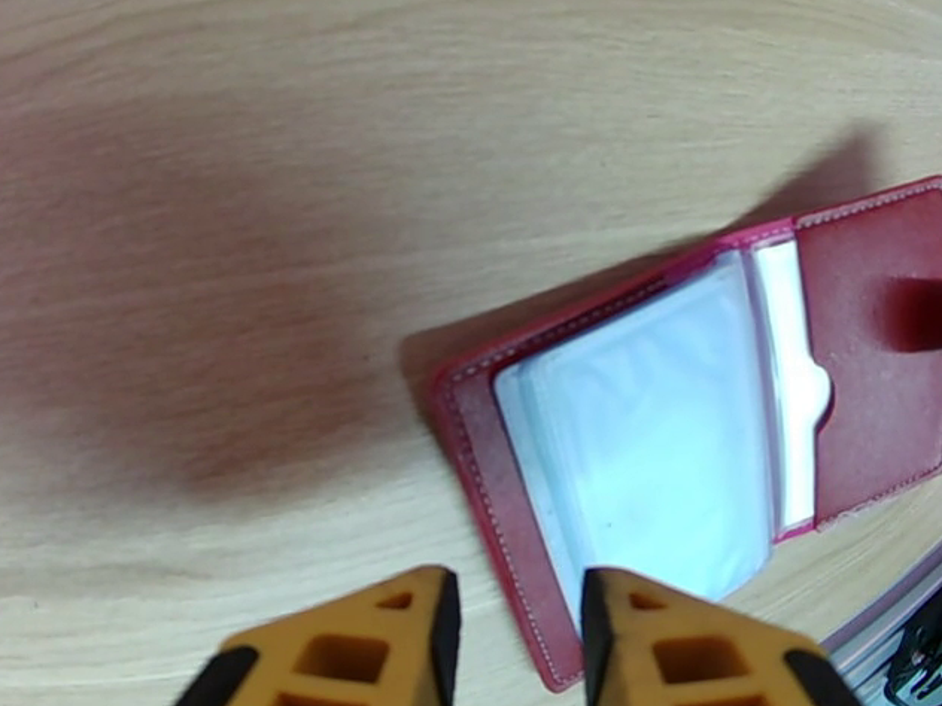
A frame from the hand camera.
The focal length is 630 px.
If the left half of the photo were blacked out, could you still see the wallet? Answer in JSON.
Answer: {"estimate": "yes"}
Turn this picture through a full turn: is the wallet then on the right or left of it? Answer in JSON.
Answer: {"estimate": "right"}
